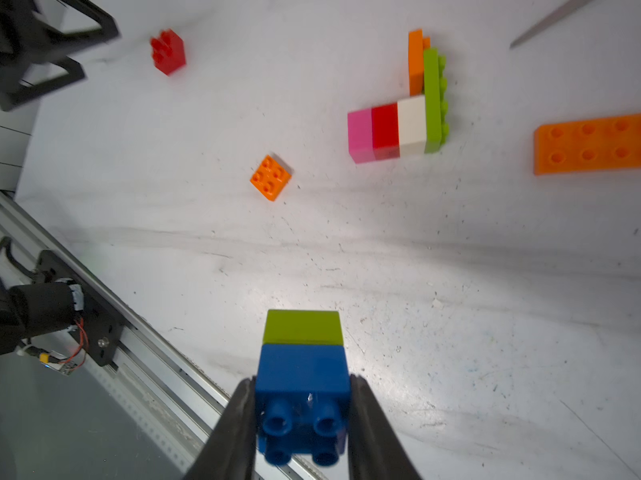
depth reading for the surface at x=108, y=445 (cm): 34
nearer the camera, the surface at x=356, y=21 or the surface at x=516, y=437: surface at x=516, y=437
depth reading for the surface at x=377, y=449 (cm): 7
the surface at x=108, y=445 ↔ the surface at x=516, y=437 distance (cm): 46
